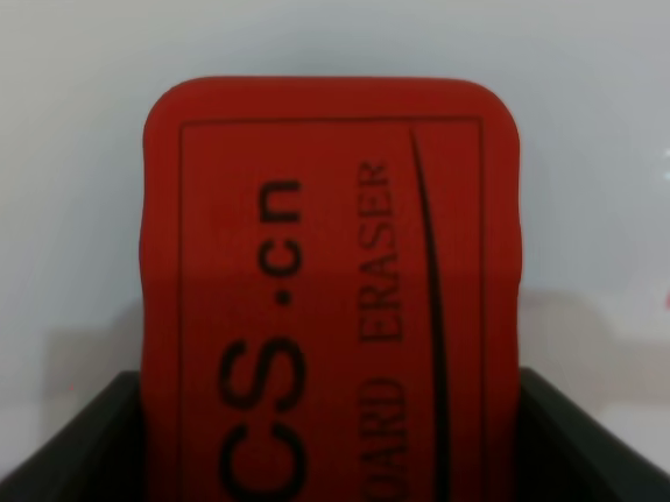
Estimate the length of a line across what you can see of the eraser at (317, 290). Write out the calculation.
True span ≈ 4.9 cm
Edges: (142, 290), (517, 290)
Span in pixels = 517 − 142 = 375 px
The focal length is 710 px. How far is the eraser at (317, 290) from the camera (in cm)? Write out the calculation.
Distance from the camera = focal length × true span / span in pixels = 710 × 4.9 / 375 = 9.3 cm
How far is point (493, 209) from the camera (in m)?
0.094
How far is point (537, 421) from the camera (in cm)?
9.0
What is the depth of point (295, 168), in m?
0.092
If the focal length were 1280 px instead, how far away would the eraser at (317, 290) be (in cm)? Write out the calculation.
Distance from the camera = focal length × true span / span in pixels = 1280 × 4.9 / 375 = 16.7 cm
